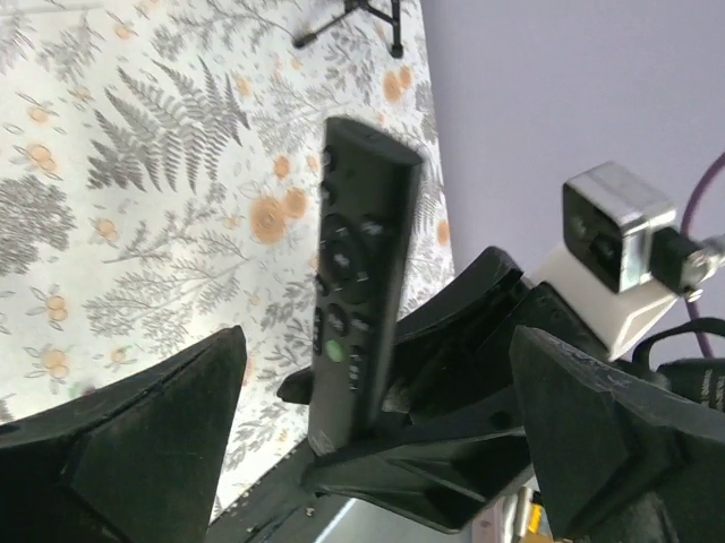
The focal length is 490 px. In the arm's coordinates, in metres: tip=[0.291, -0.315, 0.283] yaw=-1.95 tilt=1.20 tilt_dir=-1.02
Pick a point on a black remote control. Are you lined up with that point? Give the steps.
Black remote control: pixel (373, 166)
Where the gripper would land if it went straight down: (13, 299)
Error right in the picture ~ -0.014 m (measured parallel to the ground, though from here the point appears right of the landing spot)
Error up in the picture ~ 0.049 m
Picture right, in the arm's axes = (cos(yaw), sin(yaw)) = (cos(-1.95), sin(-1.95)) = (-0.370, -0.929)
Picture up, in the arm's axes = (-sin(yaw), cos(yaw)) = (0.929, -0.370)
Move = error right * picture right + error up * picture up = -0.014 * (-0.370, -0.929) + 0.049 * (0.929, -0.370) = (0.051, -0.005) m
New position = tip + move = (0.291, -0.315) + (0.051, -0.005) = (0.342, -0.320) m
Distance to move = sqrt(0.051**2 + (-0.005)**2) = 0.051 m
Lined up (within 0.02 m)? 0.051 >= 0.02, so no
